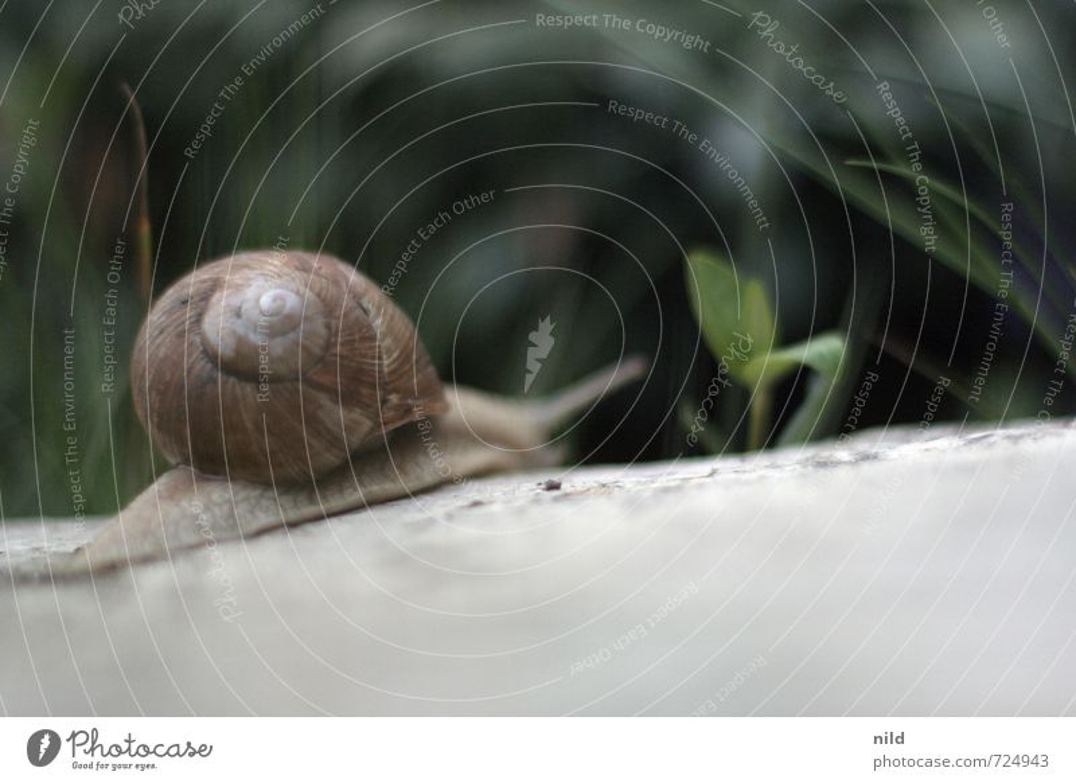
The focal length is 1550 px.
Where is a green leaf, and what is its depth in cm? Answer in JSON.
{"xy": [731, 314], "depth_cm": 20.6}
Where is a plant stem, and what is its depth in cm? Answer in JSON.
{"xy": [760, 417], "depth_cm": 21.0}
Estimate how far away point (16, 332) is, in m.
0.209
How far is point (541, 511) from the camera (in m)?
0.193
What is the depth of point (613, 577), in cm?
19.7
